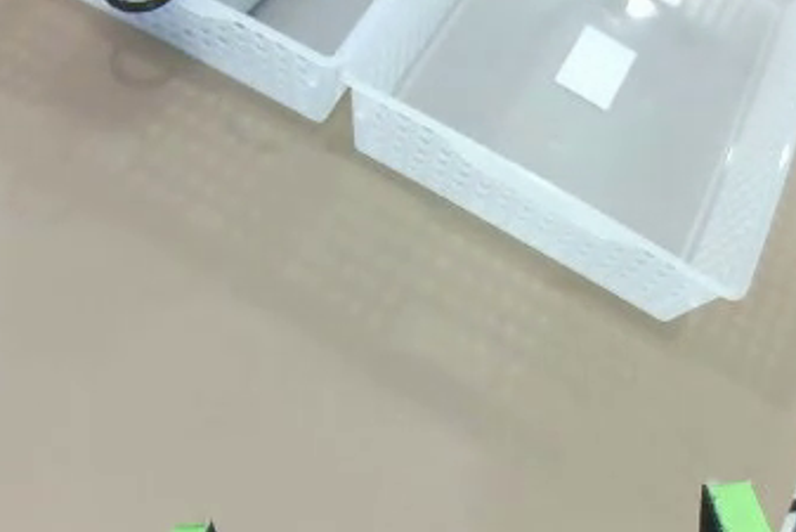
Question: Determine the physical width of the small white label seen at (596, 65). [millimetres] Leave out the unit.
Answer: 37

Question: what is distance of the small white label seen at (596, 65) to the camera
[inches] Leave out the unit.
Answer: 19.2

